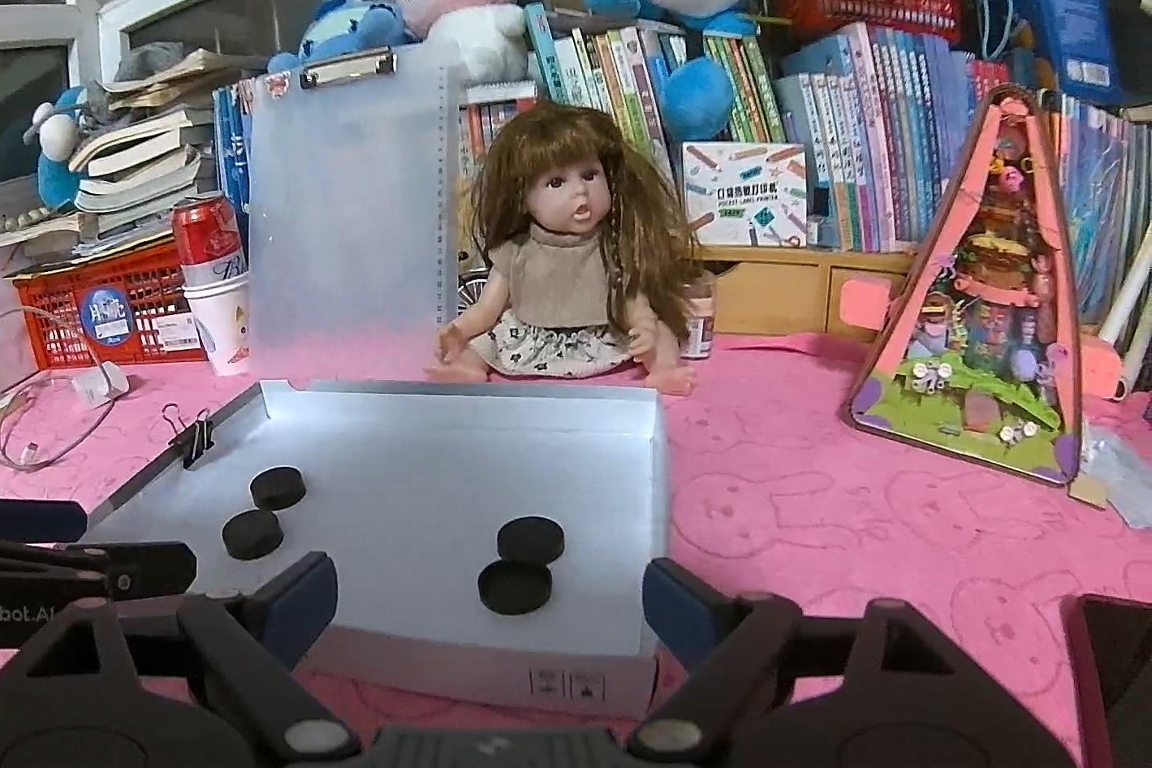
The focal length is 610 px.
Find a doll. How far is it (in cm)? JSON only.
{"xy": [581, 231], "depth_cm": 45.9}
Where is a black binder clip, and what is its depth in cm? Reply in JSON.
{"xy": [193, 437], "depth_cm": 37.2}
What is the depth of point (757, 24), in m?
0.51
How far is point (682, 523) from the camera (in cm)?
31.0
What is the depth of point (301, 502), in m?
0.35
